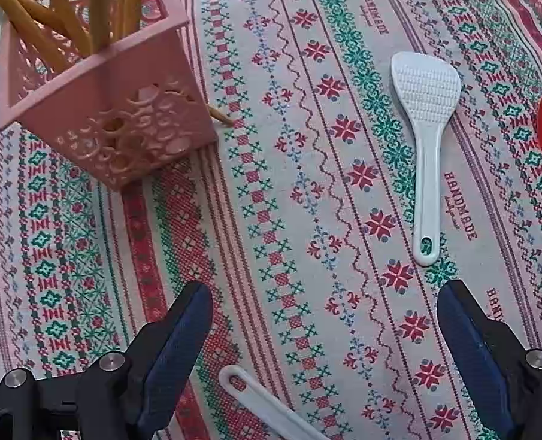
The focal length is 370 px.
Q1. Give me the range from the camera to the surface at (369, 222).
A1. Looks like 18.9 centimetres.

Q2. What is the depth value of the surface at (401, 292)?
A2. About 18.0 centimetres from the camera.

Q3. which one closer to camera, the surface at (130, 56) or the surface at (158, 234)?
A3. That would be the surface at (130, 56).

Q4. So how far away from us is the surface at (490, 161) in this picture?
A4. Roughly 19.2 centimetres from the viewpoint.

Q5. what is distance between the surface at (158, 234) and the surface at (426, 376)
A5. Roughly 16.1 centimetres in a straight line.

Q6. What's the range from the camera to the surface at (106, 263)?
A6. It's 19.2 centimetres away.

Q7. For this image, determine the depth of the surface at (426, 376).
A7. Depth: 17.0 centimetres.

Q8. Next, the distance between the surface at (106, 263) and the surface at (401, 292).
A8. It's about 16.1 centimetres.

